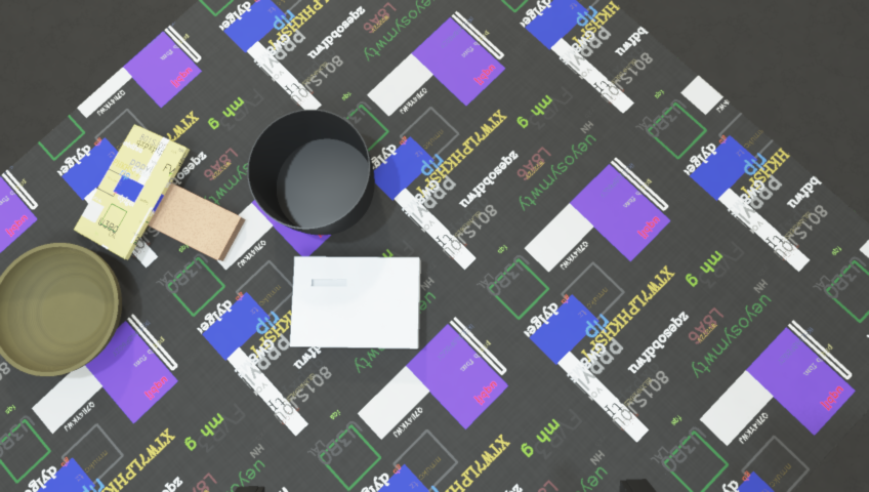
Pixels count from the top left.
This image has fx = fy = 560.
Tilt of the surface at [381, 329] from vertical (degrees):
90°
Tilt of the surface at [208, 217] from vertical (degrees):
90°
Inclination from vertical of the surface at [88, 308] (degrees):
90°
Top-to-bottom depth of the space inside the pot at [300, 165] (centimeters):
5.8 cm
